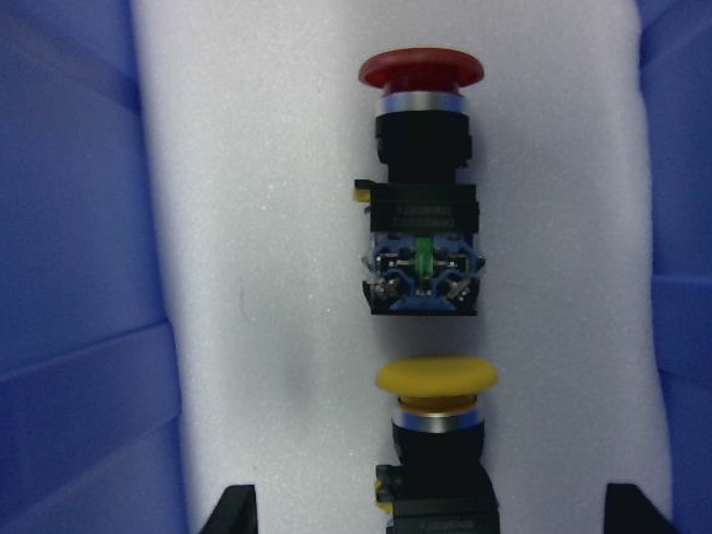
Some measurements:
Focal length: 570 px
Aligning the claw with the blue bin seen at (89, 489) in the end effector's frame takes 4in left and 0in up.
